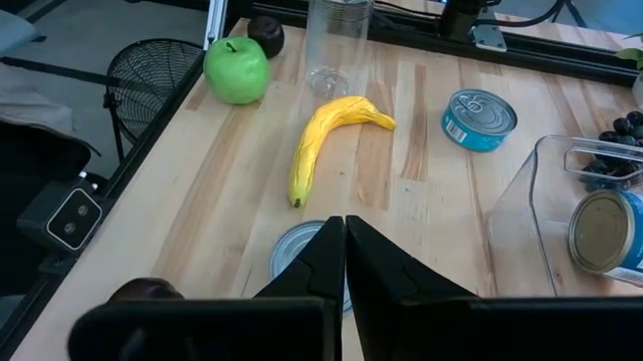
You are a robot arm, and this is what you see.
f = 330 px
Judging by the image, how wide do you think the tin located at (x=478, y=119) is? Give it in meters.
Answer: About 0.077 meters.
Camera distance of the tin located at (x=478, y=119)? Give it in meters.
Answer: About 0.402 meters.
